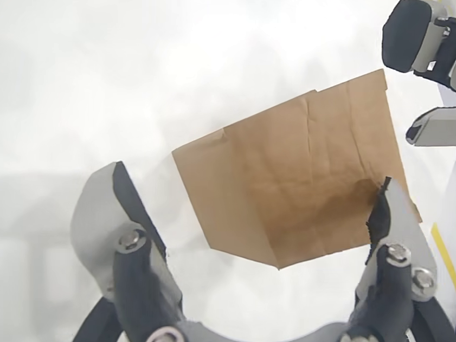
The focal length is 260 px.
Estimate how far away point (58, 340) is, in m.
0.134
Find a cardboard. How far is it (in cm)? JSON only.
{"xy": [282, 187], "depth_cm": 12.5}
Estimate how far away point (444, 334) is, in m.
0.070
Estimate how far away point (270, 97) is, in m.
0.246
